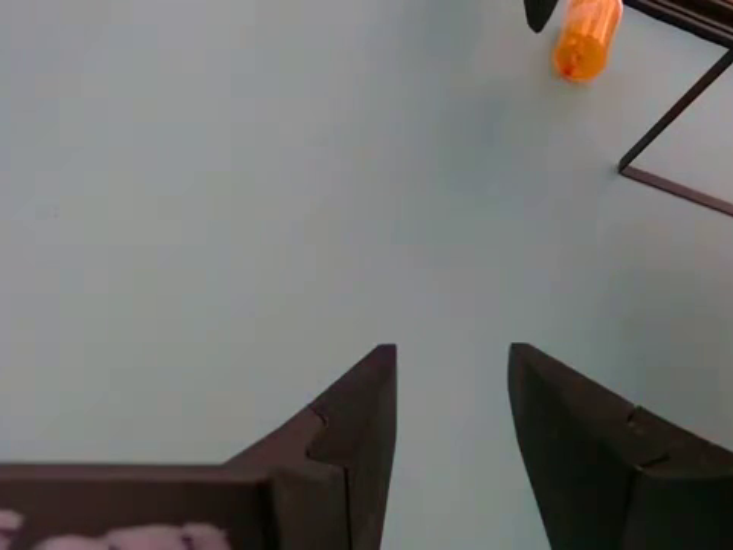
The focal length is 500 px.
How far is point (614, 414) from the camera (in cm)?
7.1
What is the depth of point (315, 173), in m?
0.295
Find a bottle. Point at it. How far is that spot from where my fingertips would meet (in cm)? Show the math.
Where the fingertips would meet: at (451, 362), depth ~ 10.9 cm
Bottle: at (593, 43), depth ~ 37.1 cm
Forward = object depth - fingertip depth = 37.1 - 10.9 = 26.2 cm
Right of the fingertips ~ 13.3 cm
Down from the fingertips ~ -19.6 cm
Distance = sqrt(forward**2 + right**2 + down**2) = sqrt(26.2**2 + 13.3**2 + (-19.6)**2) = 35.3 cm
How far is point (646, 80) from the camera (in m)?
0.420
